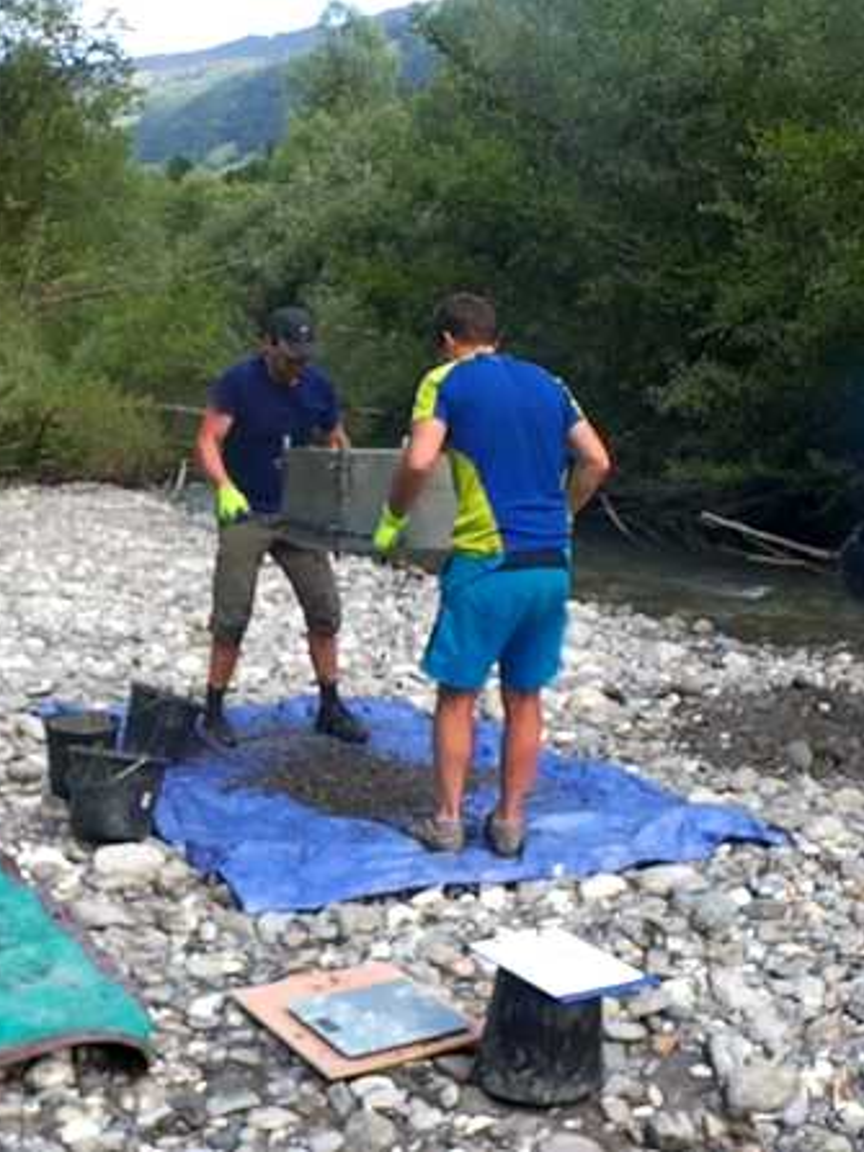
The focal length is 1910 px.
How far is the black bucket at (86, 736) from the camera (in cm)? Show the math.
Edge pixels: (68, 709), (68, 799)
Actual size ≈ 33.4 cm
Size in pixels = 799 − 709 = 90 px
Distance from the camera = focal length × actual size ÷ size in pixels = 1910 × 33.4 ÷ 90 = 708.8 cm
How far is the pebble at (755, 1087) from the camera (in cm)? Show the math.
Edge pixels: (722, 1087), (798, 1087)
Actual size ≈ 19.2 cm
Size in pixels = 798 − 722 = 76 px
Distance from the camera = focal length × actual size ÷ size in pixels = 1910 × 19.2 ÷ 76 = 482.5 cm
